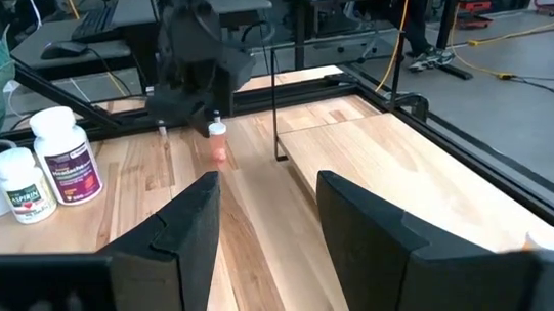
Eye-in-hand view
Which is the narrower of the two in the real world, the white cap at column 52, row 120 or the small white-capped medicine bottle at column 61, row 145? the white cap
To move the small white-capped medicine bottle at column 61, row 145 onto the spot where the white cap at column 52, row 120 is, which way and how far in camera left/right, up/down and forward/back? left by 1.1 centimeters, up by 3.3 centimeters and back by 0.1 centimeters
